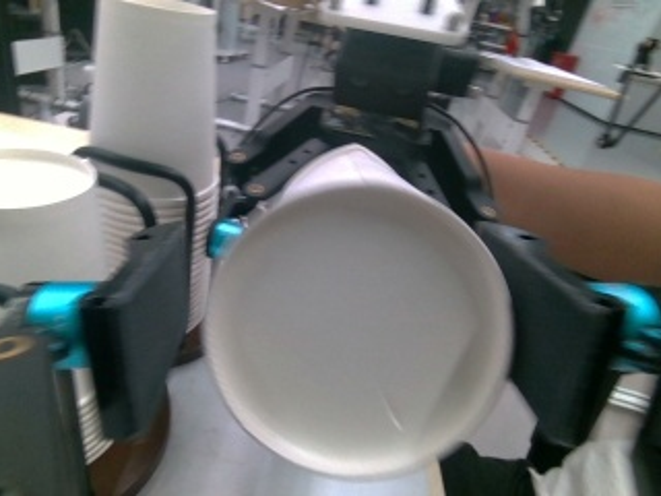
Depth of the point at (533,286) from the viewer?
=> 0.09 meters.
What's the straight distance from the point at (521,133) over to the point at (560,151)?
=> 0.94 meters.
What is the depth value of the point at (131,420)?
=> 0.08 meters.
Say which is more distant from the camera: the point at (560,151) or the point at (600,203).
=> The point at (560,151).
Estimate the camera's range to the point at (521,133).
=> 2.78 meters.
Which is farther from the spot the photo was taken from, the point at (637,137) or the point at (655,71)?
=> The point at (637,137).
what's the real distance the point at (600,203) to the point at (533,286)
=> 0.30 meters.
